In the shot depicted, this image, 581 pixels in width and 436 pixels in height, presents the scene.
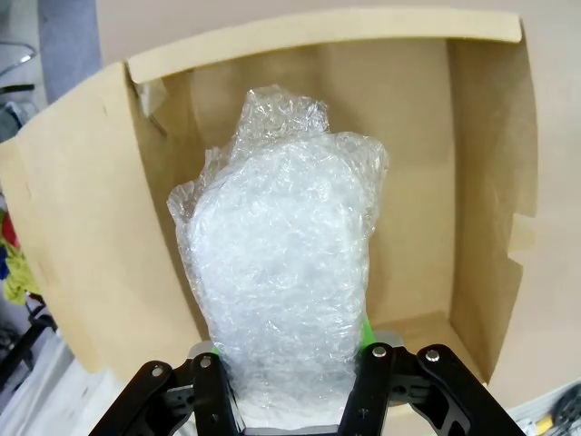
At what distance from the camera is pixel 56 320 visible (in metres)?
0.25

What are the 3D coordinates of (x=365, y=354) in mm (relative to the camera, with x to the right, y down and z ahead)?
(24, 43, 101)

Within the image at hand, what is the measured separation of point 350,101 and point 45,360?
173.5 cm

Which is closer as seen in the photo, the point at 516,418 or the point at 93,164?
the point at 93,164

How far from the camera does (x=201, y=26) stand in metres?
0.19

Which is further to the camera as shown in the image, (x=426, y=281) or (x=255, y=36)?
(x=426, y=281)

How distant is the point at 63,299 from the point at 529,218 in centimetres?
35.2

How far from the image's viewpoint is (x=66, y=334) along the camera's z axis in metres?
0.25

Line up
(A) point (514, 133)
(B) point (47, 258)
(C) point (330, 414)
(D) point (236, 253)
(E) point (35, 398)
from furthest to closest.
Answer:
(E) point (35, 398) > (B) point (47, 258) > (A) point (514, 133) > (C) point (330, 414) > (D) point (236, 253)

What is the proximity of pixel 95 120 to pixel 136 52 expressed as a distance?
92mm

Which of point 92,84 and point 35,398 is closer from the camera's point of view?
point 92,84

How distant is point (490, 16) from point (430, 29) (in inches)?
1.23

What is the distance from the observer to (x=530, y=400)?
0.34 metres

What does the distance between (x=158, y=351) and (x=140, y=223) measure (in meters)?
0.09

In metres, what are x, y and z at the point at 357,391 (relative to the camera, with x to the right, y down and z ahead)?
(0.018, 0.047, 0.083)

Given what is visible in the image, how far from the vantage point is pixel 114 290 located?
0.595 feet

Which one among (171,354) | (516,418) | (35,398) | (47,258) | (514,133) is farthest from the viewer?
(35,398)

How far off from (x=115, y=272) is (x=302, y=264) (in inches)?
5.32

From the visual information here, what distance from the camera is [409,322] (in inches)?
10.58

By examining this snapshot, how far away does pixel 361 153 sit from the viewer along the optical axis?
9.9 cm

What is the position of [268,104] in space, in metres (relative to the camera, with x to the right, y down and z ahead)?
(-0.011, -0.053, 0.139)

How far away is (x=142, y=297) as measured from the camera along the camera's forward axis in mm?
173

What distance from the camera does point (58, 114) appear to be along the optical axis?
144 mm
